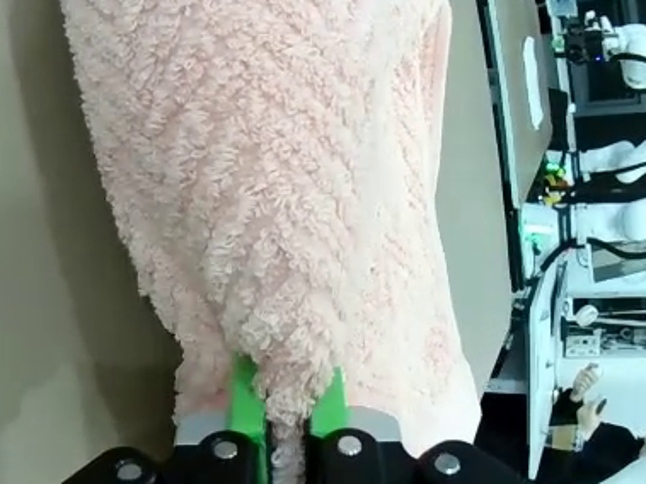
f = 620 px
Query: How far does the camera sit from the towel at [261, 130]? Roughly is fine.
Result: approx. 5 in
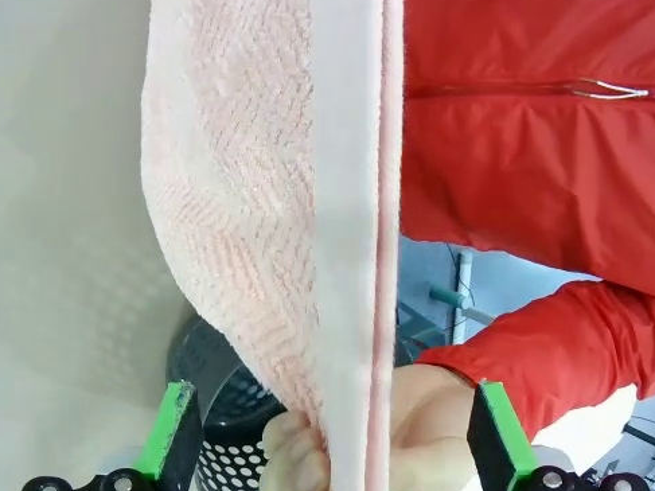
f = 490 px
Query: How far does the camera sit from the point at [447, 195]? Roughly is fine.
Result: approx. 22 in
